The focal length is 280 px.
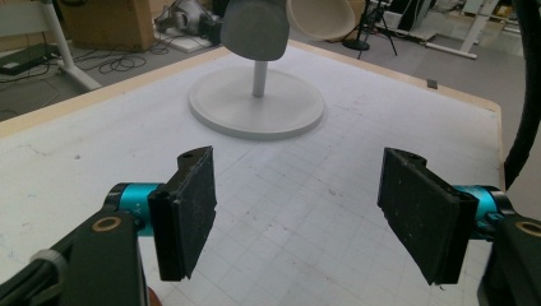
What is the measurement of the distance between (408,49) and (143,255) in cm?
333.4

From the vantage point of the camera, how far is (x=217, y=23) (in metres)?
2.21

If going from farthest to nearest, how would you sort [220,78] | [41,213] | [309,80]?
[309,80] → [220,78] → [41,213]

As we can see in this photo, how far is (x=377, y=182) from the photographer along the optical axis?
0.32 m

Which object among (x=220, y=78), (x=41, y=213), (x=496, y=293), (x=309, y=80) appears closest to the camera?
(x=496, y=293)

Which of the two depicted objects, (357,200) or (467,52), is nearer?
(357,200)

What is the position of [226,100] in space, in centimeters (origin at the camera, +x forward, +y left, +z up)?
(41.0, 6.4, 7.7)

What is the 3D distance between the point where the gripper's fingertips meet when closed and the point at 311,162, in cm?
22.9

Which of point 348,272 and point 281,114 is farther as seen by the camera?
point 281,114

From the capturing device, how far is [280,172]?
1.040 ft

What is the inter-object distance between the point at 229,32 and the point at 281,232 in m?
0.23

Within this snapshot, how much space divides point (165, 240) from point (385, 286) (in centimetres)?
21.8

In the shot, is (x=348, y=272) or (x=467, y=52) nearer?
(x=348, y=272)

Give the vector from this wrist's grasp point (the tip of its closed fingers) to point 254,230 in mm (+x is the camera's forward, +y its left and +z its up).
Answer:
(142, 24, -65)

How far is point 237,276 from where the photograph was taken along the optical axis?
22.0cm

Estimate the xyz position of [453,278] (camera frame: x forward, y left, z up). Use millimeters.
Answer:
(66, -44, -30)

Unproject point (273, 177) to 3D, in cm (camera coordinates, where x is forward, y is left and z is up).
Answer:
(31.0, -0.5, -2.9)

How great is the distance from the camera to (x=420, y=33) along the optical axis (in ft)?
10.39

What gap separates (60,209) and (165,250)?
0.25 metres

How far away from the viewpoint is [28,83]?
1.55m

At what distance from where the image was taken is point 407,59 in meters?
2.64

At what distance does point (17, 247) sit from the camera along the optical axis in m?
0.22

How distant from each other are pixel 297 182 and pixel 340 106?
0.20 m

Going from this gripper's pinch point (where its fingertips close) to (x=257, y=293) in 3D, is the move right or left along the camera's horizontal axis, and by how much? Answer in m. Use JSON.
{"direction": "left", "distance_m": 0.020}

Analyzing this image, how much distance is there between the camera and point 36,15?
1.45m

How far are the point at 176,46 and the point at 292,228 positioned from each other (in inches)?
86.07

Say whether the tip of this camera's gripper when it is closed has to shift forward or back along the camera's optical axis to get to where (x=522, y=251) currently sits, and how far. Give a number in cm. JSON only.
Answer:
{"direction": "back", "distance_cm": 6.0}
